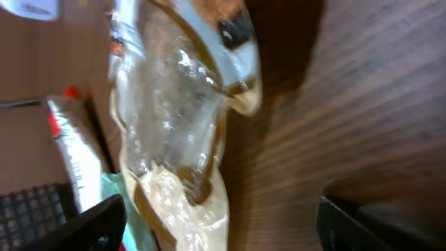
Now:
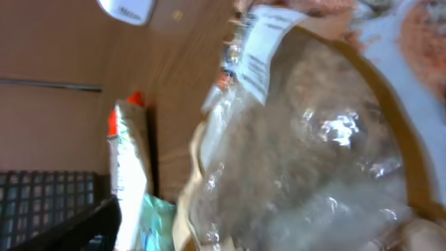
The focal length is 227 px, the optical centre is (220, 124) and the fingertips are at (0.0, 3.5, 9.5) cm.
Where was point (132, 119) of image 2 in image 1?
[71, 111]
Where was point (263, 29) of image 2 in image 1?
[126, 0]
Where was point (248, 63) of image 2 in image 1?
[125, 29]
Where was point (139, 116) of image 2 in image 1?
[78, 108]
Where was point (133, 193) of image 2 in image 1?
[91, 177]
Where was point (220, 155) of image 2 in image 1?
[131, 108]
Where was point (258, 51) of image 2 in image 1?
[127, 19]
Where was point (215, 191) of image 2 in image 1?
[137, 136]
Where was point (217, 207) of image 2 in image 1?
[141, 147]
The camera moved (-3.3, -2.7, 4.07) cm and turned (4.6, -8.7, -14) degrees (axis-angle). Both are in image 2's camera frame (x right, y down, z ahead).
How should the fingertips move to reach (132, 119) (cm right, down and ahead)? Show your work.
In image 1: (71, 111)
Lens distortion: small
Without the rotation = (71, 111) rotated by (-4.6, 8.7, 14) degrees = (121, 101)
Disparity in y = 101 - 119 = -18 px
Pixels from centre = 101 - 124 = -23 px
Depth = (focal length · move down - pixels from centre · move ahead) / disparity = (227 · (-2.7) - (-23) · 4.07) / (-18) = (-612.9 - (-93.61)) / (-18) = -519.29 / (-18) = 28.8 cm
Right of the camera = (x - centre x) · depth / focal length = (132 - 220) · 28.8 / 227 = -11.2 cm
Down from the camera = (y - centre y) · depth / focal length = (119 - 124) · 28.8 / 227 = -0.6 cm
From the fingertips = (right, down, depth) - fingertips = (-11.2, -0.6, 28.8) - (0.0, 3.5, 9.5) = (-11.2, -4.1, 19.3) cm
Between the fingers? no
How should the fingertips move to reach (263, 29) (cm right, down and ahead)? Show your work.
In image 1: (126, 0)
Lens distortion: small
Without the rotation = (126, 0) rotated by (-4.6, 8.7, 14) degrees = (194, 13)
Disparity in x = 194 - 263 = -69 px
Pixels from centre = 194 - 220 = -26 px
Depth = (focal length · move right - pixels from centre · move ahead) / disparity = (227 · (-3.3) - (-26) · 4.07) / (-69) = (-749.1 - (-105.82)) / (-69) = -643.28 / (-69) = 9.3 cm
Right of the camera = (x - centre x) · depth / focal length = (263 - 220) · 9.3 / 227 = 1.8 cm
Down from the camera = (y - centre y) · depth / focal length = (29 - 124) · 9.3 / 227 = -3.9 cm
From the fingertips = (right, down, depth) - fingertips = (1.8, -3.9, 9.3) - (0.0, 3.5, 9.5) = (1.8, -7.4, -0.2) cm
Between the fingers? no
